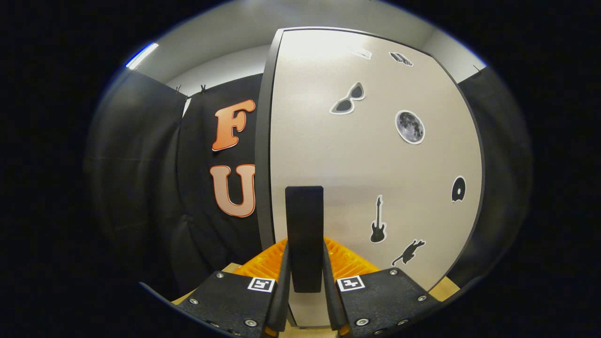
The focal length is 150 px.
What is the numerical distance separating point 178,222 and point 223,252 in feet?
1.097

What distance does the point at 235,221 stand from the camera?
706 mm

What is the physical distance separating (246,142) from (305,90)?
593 mm

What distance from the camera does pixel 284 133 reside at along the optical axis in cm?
18.9

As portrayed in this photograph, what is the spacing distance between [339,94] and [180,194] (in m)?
0.982

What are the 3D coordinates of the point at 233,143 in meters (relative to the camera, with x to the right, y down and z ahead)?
(-0.365, -0.187, 0.715)

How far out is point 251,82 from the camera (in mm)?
729

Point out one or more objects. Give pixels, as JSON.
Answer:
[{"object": "shoe cabinet door", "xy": [356, 155]}]

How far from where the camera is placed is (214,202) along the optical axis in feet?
2.366

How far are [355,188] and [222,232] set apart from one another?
32.12 inches

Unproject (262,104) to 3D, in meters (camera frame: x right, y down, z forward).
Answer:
(-0.061, -0.117, 0.195)

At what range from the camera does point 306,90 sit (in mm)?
187

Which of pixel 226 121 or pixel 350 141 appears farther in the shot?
pixel 226 121

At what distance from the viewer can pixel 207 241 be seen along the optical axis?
70.0cm

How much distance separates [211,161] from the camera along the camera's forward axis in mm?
730

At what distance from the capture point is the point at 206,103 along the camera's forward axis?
29.84 inches

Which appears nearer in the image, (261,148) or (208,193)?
(261,148)

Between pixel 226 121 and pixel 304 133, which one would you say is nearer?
pixel 304 133
